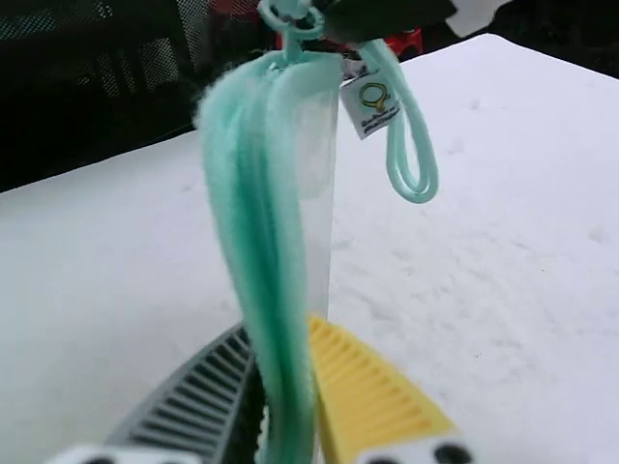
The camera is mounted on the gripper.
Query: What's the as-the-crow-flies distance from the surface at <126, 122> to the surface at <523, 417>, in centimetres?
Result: 60.5 cm
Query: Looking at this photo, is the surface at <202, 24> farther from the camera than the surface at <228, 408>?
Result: Yep
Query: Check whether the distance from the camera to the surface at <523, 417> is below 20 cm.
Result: Nope
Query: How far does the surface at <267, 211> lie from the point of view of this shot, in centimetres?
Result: 10.2 cm
